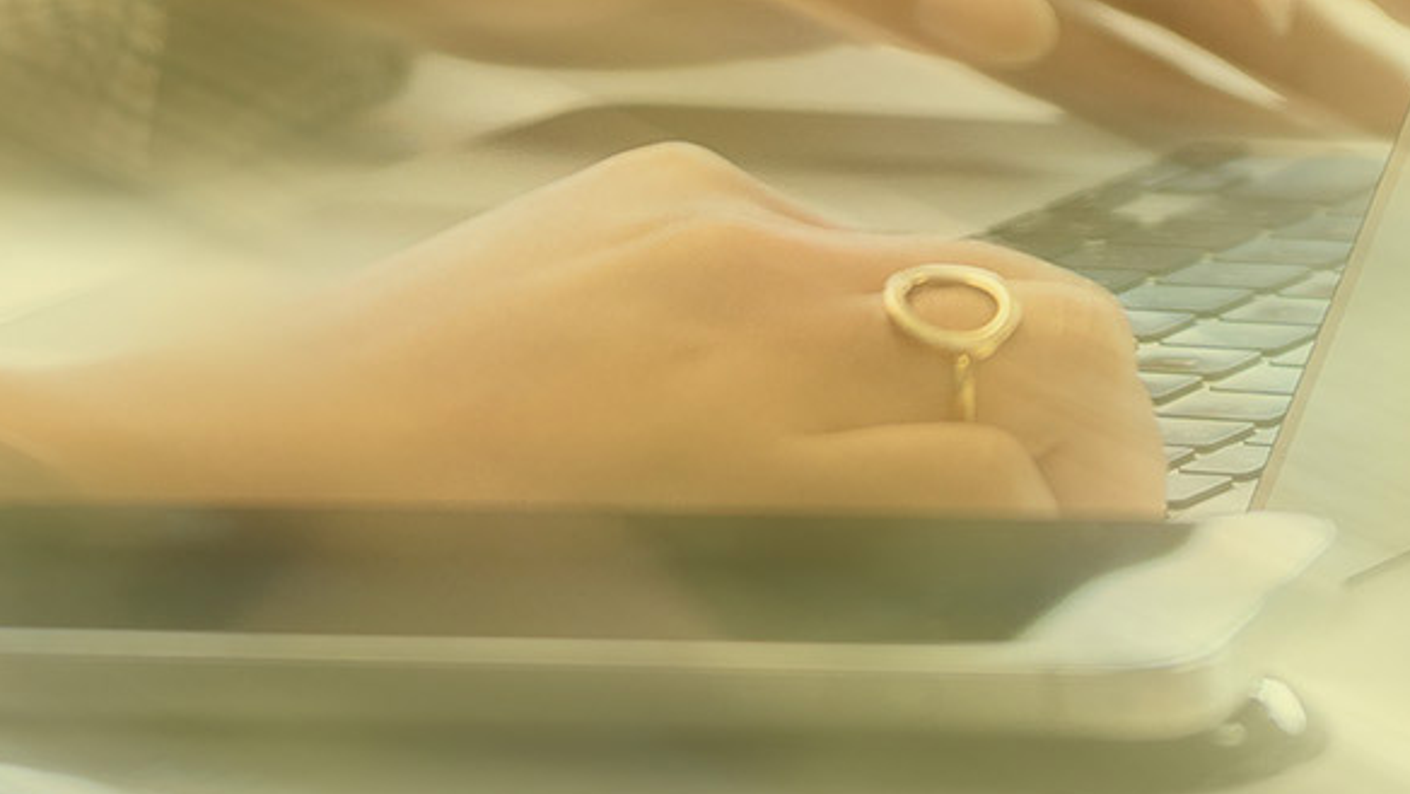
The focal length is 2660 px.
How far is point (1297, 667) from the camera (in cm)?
30.6
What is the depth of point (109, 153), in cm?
37.9
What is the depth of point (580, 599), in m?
0.31
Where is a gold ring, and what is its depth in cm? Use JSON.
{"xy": [954, 336], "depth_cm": 36.2}
